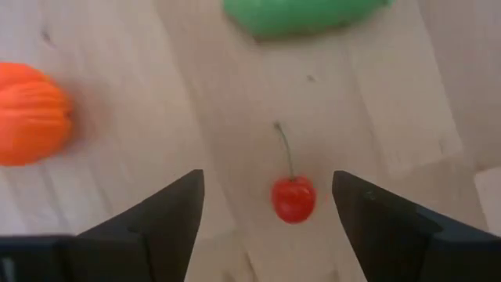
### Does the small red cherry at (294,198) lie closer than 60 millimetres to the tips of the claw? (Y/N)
Y.

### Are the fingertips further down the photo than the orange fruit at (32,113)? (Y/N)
Y.

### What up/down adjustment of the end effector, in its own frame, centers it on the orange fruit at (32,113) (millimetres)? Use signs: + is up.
26

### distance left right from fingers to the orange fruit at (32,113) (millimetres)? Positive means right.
-112

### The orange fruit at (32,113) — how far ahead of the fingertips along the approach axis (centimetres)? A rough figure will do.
2

